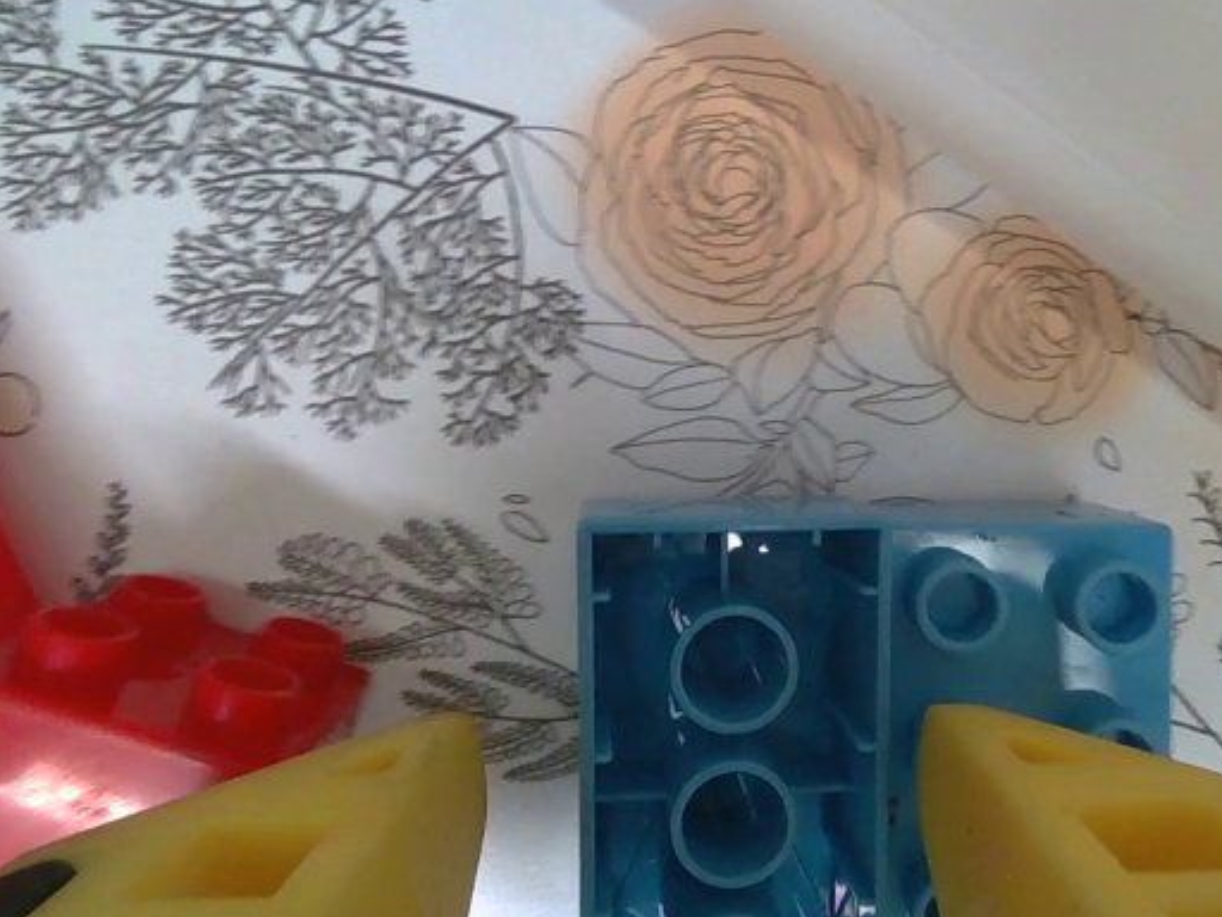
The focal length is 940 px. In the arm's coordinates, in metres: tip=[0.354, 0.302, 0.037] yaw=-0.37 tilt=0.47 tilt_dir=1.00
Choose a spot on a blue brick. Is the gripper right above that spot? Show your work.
Blue brick: pixel (874, 712)
Going straight down, the gripper lands at: (699, 750)
Error right in the picture ≈ 0.018 m
Error up in the picture ≈ 0.004 m
Picture right, in the arm's axes = (cos(yaw), sin(yaw)) = (cos(-0.37), sin(-0.37)) = (0.932, -0.362)
Picture up, in the arm's axes = (-sin(yaw), cos(yaw)) = (0.362, 0.932)
Move = error right × picture right + error up × picture up = 0.018 × (0.932, -0.362) + 0.004 × (0.362, 0.932) = (0.018, -0.003) m
Target = tip + move = (0.354, 0.302) + (0.018, -0.003) = (0.372, 0.299) m
Length of the move = √(0.018² + (-0.003)²) = 0.018 m
Lined up (within 0.02 m)? 0.018 < 0.02, so yes
